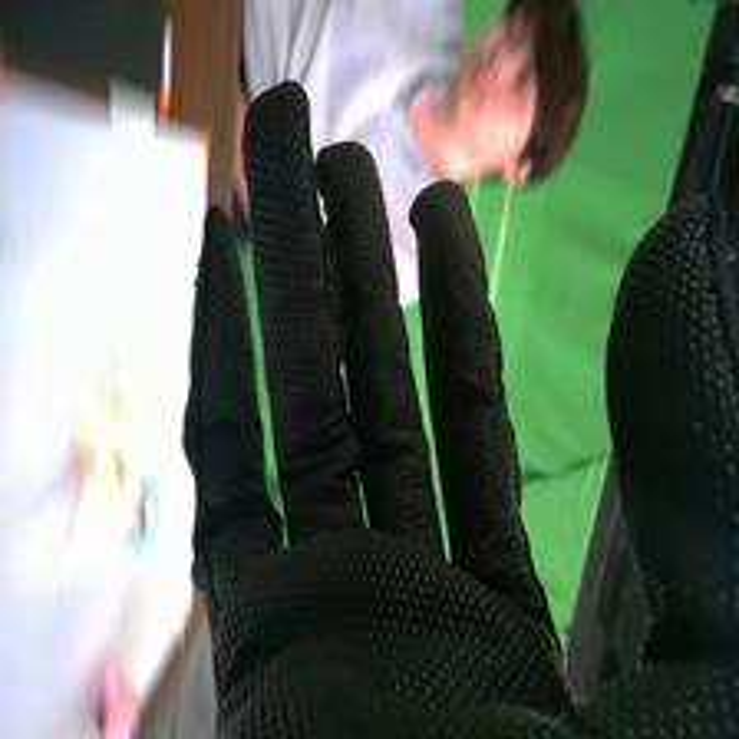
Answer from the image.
Judging from the image, how far is pixel (549, 344) from the pink flower at (120, 697)?
It comes to 48.9 in.
How far does pixel (44, 160) sit from the yellowish flower at (110, 460)?
Around 4.5 in.
At what distance from the camera does the yellowish flower at (110, 460) appear?
9.9 in from the camera.
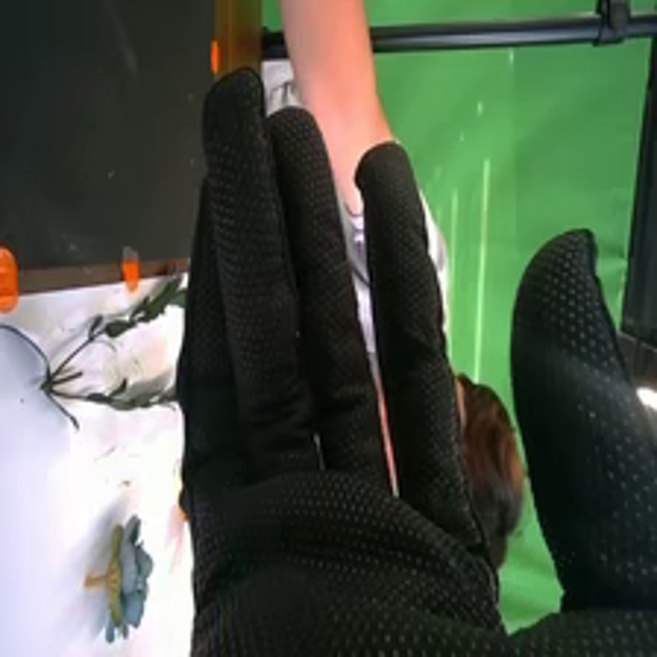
Judging from the image, how far is the green curtain at (470, 133) from the leafy sprig at (136, 394)?
It comes to 46.5 in.
How far does pixel (30, 611) sit from the blue flower at (130, 576)?
Around 1.8 in.
At what distance from the camera does pixel (95, 482) appear?
8.1 in from the camera.
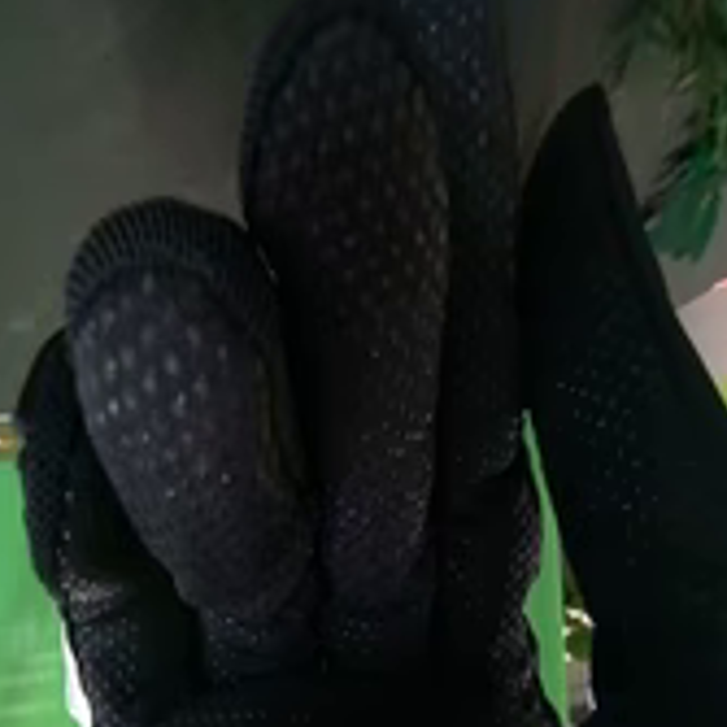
Judging from the image, how far is pixel (37, 333) from pixel (620, 45)?
It comes to 8.4 in.
How far does pixel (45, 276) sit from pixel (241, 724)?
Around 5.5 in.
At what distance from the camera does pixel (241, 724) appear?
2.7 in from the camera.
